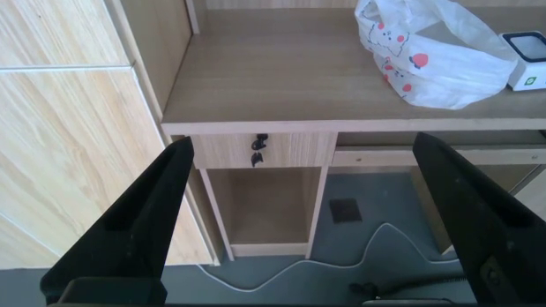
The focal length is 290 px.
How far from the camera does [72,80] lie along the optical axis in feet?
1.452

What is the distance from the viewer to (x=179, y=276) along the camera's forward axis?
1.023 m

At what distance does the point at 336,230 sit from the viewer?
1104 mm

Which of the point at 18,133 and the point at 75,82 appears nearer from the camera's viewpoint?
the point at 75,82

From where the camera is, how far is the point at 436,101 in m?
0.512

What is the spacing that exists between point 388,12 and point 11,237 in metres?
1.202

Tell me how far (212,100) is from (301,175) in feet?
2.123

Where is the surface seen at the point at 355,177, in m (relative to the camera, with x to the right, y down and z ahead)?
(0.358, 0.108, 1.247)

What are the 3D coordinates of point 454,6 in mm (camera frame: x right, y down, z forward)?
(393, -318, 617)

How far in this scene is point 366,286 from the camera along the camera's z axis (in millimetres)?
966

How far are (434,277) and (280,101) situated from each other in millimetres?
890

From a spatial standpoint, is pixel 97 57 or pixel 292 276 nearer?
pixel 97 57

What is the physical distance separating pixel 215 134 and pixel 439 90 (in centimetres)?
41.1

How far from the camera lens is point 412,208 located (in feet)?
3.782

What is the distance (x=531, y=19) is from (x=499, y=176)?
1.408 ft

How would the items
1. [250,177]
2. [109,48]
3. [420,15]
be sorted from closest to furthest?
[109,48], [420,15], [250,177]

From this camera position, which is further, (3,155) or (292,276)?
(292,276)

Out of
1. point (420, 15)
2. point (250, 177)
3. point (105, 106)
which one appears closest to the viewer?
point (105, 106)

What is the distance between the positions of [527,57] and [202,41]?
674 millimetres

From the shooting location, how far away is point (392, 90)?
565mm

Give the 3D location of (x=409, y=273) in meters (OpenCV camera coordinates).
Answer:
(0.485, 0.425, 1.003)

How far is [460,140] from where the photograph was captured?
602 millimetres

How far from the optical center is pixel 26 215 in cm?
75.5
